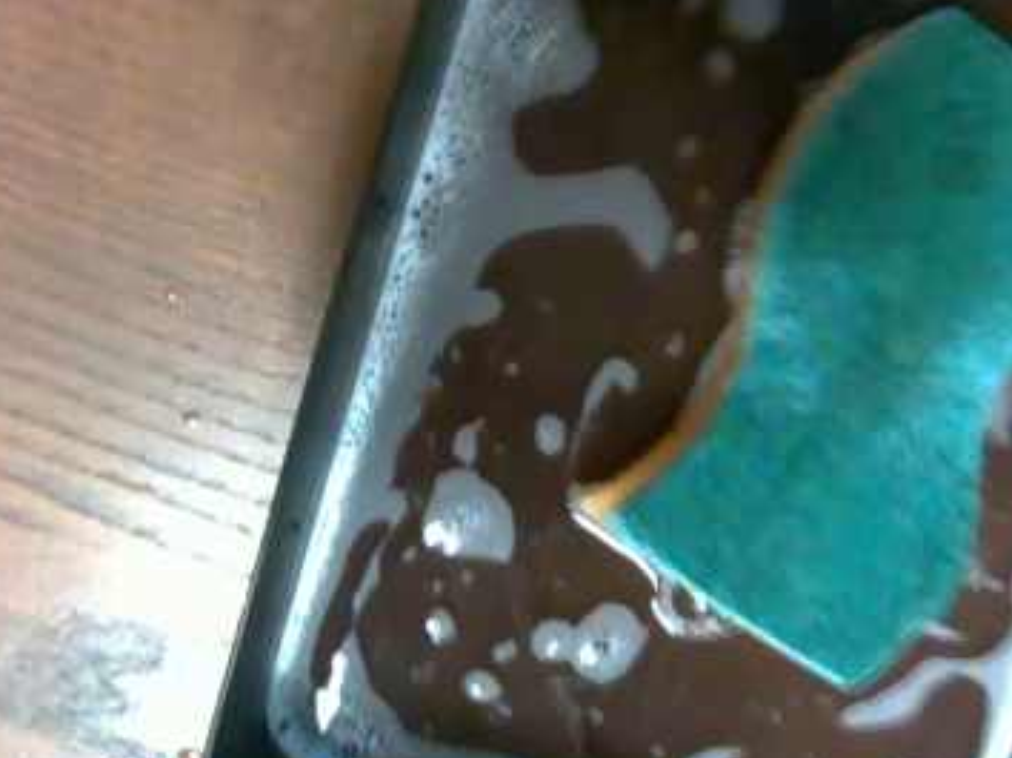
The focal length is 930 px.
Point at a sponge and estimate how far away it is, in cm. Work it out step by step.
Position in the image: (884, 336)
Edges: (732, 245), (994, 407)
Span in the image = sqrt((994 - 732)**2 + (407 - 245)**2) = 308 px
Real span ~ 6.1 cm
Depth = focal length * real span / span in the image = 930 * 6.1 / 308 = 18.4 cm
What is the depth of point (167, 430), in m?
0.197
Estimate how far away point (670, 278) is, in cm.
19.4
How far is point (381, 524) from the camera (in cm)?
19.9
